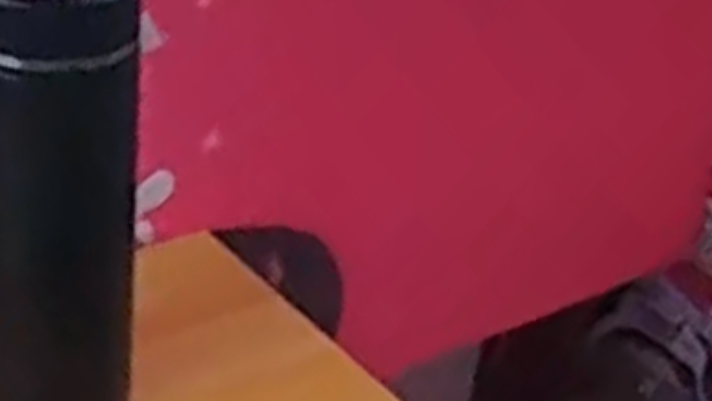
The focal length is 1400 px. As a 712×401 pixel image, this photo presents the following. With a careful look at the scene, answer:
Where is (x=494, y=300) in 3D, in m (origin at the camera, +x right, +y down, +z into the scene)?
(0.146, 0.105, 1.473)

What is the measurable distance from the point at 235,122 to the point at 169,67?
98 millimetres

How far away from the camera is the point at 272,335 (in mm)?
748

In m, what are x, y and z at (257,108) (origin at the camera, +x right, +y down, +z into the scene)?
(-0.110, -0.104, 1.574)

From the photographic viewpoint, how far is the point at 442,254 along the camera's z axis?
4.944 feet

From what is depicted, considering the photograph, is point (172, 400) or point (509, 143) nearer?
point (172, 400)

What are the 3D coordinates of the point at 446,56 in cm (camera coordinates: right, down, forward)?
(9.1, -14.5, 141.6)

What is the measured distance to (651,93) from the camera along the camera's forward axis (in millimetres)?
1298

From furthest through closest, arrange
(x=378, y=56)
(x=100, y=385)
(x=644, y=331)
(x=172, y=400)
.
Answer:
(x=378, y=56), (x=644, y=331), (x=172, y=400), (x=100, y=385)

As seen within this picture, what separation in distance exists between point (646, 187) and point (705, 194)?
0.211ft

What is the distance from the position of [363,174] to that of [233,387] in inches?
31.94

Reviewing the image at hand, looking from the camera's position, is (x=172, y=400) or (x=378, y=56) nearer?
(x=172, y=400)

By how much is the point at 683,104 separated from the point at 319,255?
1.719ft

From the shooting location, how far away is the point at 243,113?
1582mm

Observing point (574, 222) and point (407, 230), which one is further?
point (407, 230)

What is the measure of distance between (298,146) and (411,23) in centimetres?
20.6

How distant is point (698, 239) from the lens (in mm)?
1279

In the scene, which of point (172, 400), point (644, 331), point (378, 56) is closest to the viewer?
point (172, 400)

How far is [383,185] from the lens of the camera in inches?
59.66

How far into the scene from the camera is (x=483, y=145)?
4.731 feet

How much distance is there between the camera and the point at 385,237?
1.555 metres

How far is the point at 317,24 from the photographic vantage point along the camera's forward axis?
150.4 cm

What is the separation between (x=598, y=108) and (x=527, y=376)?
268mm
